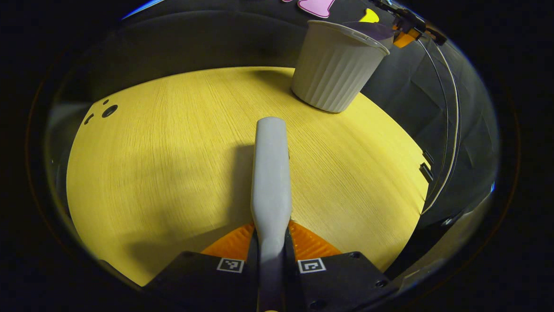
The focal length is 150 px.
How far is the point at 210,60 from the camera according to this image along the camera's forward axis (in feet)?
1.05

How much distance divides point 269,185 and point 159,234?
152 millimetres

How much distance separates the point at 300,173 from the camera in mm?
226

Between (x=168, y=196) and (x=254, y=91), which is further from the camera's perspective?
(x=254, y=91)

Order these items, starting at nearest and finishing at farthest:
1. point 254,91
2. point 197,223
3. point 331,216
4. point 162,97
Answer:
point 197,223 < point 331,216 < point 162,97 < point 254,91

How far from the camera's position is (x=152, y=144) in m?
0.18

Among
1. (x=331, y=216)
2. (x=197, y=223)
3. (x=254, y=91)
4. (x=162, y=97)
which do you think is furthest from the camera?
(x=254, y=91)

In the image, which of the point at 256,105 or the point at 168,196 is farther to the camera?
the point at 256,105

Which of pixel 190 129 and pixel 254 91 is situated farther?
pixel 254 91

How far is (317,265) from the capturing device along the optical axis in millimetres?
63

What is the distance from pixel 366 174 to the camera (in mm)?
267

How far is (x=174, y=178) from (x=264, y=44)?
0.47 metres

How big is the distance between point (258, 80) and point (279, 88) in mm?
71

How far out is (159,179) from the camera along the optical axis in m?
0.15

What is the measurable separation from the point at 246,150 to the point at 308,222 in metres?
0.15

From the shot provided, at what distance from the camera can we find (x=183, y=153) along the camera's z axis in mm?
187

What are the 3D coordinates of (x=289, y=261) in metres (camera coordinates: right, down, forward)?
(0.009, 0.078, 0.075)

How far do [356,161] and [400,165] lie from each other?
0.684ft

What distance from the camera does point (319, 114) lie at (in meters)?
0.35

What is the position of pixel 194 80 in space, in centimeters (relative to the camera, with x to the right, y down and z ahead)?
(-21.6, -22.5, 30.6)

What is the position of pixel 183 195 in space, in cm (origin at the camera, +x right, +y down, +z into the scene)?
(-11.4, 5.5, 15.4)

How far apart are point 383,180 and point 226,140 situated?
13.12 inches

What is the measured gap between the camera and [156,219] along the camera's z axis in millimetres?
122
